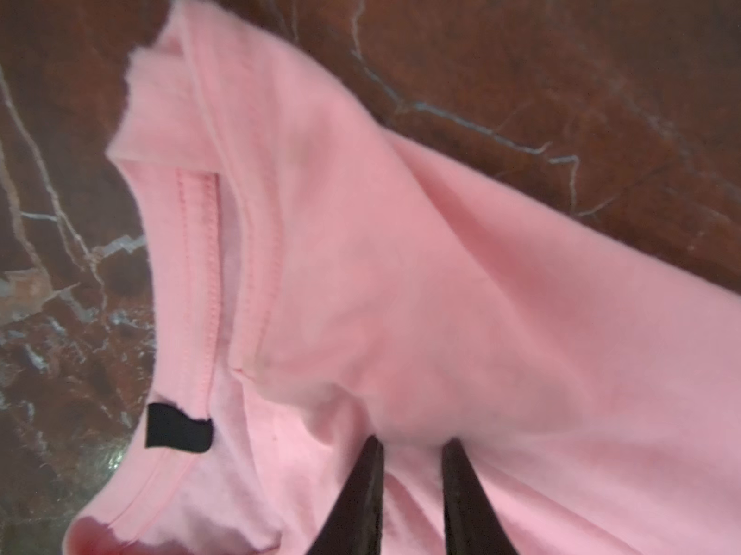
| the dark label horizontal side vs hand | Left |
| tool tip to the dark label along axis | 0.013 m |
